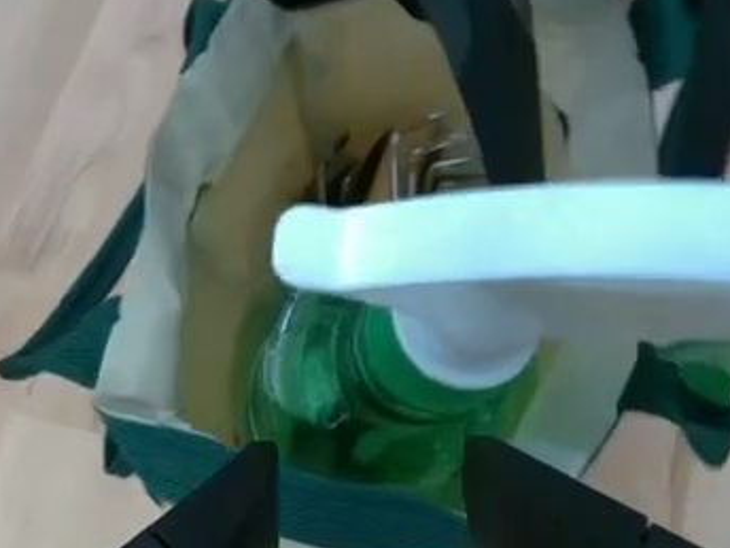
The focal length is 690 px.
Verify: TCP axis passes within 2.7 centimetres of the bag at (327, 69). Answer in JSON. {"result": false}
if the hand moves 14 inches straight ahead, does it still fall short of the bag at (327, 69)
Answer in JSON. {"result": false}
